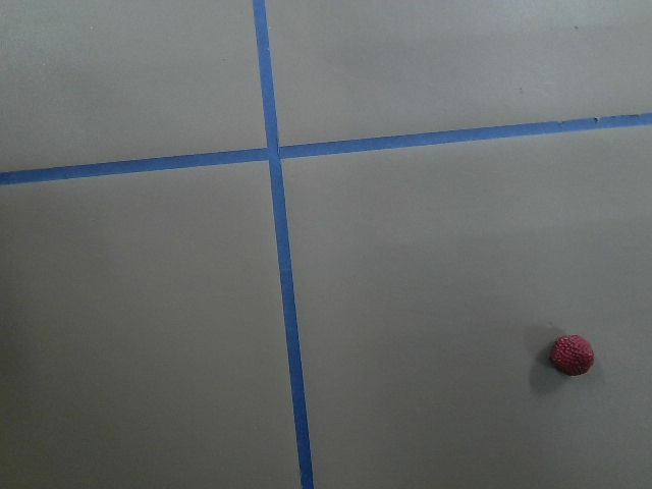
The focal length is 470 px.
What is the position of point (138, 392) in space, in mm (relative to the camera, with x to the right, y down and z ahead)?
(-144, 111, 363)

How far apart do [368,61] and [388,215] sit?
0.12 meters

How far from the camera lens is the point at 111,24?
373 mm

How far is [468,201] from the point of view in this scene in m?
0.38

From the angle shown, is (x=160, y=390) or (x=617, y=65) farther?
(x=617, y=65)

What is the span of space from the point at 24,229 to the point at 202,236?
0.446 ft

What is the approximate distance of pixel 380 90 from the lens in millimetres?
378

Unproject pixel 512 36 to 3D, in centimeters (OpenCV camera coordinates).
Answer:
(15.1, -17.2, 38.4)

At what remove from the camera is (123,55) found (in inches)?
14.66

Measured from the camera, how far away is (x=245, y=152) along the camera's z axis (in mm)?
373

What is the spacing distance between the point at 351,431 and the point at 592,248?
0.24m

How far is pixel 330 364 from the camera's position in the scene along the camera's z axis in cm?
36.9

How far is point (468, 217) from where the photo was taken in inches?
14.86

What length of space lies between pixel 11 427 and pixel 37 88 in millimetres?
262

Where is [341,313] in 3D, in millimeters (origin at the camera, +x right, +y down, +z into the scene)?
(12, 52, 371)

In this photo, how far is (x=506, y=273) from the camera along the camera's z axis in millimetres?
377

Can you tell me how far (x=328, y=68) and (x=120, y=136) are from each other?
6.76 inches

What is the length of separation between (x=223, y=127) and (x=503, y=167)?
0.23 meters

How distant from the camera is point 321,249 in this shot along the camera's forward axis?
1.221 ft
